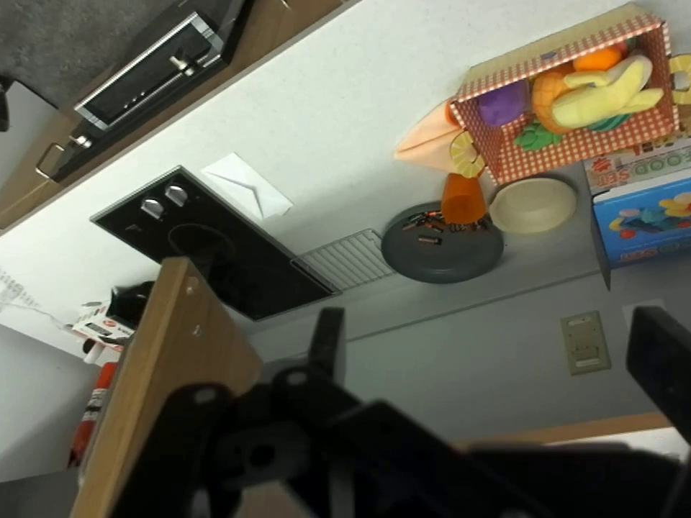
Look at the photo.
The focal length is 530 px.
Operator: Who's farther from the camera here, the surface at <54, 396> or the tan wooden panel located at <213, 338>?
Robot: the surface at <54, 396>
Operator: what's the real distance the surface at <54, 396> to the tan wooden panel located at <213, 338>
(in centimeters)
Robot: around 165.7 centimeters
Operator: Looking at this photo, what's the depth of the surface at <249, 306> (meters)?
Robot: around 1.405 meters
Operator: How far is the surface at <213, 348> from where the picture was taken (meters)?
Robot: around 0.393 meters
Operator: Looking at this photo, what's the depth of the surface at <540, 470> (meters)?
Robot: around 0.088 meters
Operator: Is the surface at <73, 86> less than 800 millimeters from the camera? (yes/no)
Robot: no
